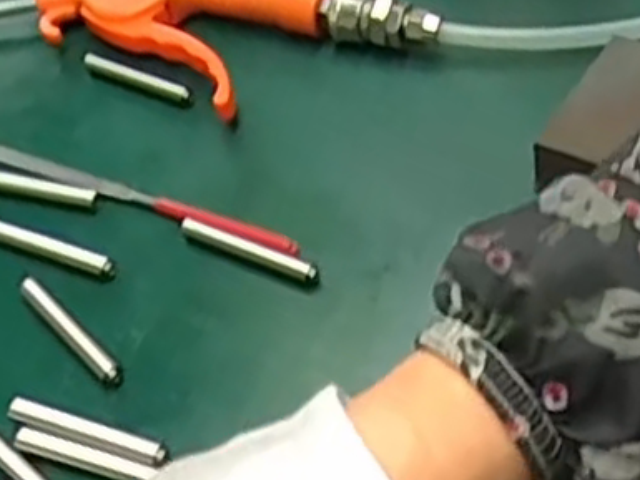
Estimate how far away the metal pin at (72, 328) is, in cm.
36.8
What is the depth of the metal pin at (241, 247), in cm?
38.8
